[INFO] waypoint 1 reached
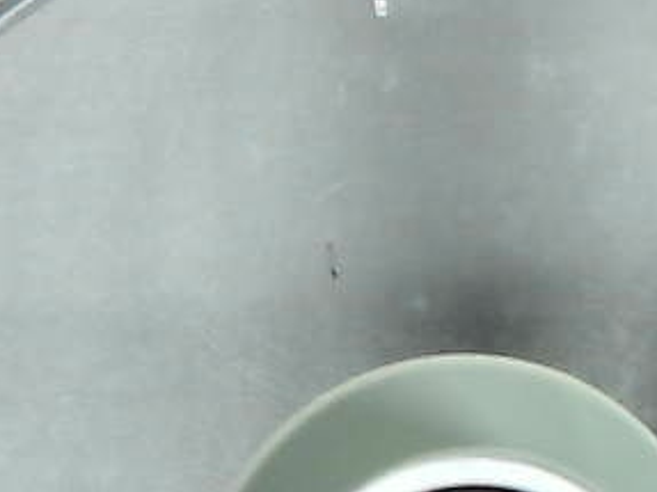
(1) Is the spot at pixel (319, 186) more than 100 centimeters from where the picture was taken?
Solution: no
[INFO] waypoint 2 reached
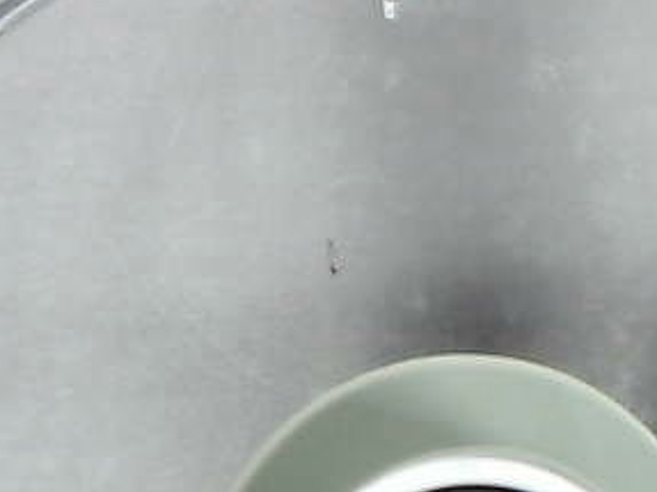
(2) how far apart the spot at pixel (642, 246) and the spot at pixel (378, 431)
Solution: about 32.6 centimeters
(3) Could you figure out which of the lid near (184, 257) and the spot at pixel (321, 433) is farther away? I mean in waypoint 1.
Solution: the lid near (184, 257)
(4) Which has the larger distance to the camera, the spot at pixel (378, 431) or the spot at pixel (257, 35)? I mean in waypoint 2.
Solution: the spot at pixel (257, 35)
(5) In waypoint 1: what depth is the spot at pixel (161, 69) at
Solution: about 47.3 centimeters
